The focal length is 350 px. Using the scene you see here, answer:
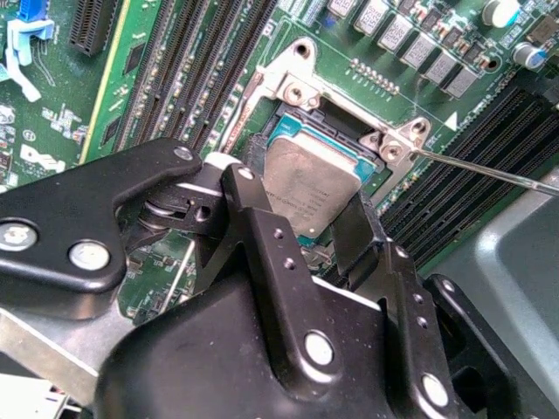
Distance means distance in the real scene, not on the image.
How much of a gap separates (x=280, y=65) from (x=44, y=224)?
0.310ft

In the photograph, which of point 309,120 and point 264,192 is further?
point 309,120

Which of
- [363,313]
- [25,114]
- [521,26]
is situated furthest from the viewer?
[25,114]

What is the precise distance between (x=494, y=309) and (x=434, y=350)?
0.299 feet

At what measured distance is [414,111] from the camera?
0.14m

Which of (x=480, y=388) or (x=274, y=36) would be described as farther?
(x=274, y=36)

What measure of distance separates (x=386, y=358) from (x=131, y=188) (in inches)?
2.77

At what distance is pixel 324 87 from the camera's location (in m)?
0.13

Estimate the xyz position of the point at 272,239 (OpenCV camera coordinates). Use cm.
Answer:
(-0.2, 0.8, 8.1)

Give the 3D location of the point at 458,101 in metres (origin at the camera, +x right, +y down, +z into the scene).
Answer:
(0.070, -0.041, 0.133)

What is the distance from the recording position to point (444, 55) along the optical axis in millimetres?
117

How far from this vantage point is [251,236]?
0.08 m

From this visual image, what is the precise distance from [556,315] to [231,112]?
0.15 m

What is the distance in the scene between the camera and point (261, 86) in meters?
0.13

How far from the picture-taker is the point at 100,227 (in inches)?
2.65

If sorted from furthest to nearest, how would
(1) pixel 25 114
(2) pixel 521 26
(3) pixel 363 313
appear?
(1) pixel 25 114 → (2) pixel 521 26 → (3) pixel 363 313

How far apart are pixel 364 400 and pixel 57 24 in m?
0.15

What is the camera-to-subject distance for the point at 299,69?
4.95 inches

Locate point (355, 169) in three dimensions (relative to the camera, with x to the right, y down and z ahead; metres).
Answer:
(0.032, -0.016, 0.144)

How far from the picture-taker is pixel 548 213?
0.489 feet

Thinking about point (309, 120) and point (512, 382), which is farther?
point (309, 120)

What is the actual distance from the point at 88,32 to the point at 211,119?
4.9 cm

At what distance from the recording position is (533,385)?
0.295 ft
